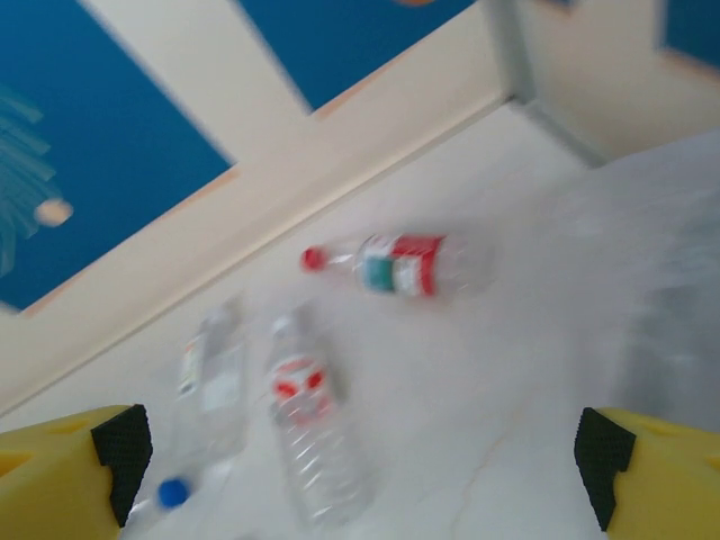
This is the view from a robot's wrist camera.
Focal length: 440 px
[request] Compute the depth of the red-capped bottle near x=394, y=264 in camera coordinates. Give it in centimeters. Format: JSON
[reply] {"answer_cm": 47}
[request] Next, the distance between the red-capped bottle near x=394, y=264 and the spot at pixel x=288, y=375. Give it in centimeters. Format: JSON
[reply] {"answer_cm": 16}
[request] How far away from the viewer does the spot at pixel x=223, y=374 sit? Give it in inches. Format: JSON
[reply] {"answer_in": 23}
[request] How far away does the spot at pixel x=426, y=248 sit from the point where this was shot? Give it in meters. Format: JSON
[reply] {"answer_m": 0.45}
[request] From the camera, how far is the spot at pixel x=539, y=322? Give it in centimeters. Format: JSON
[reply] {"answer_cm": 42}
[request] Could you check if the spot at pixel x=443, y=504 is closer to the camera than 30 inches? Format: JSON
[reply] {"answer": true}
